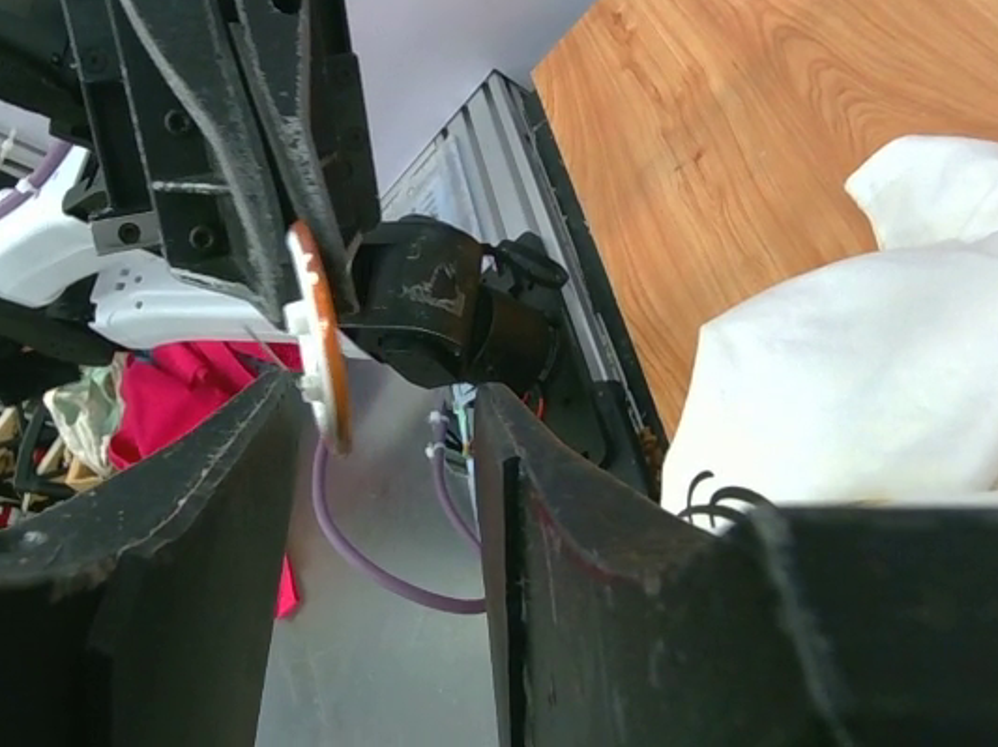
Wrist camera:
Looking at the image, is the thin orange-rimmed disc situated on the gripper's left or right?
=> Left
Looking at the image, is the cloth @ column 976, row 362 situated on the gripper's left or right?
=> Right
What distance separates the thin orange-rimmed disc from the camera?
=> Around 15.1 cm
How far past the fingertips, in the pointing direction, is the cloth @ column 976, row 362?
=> Around 6.3 cm
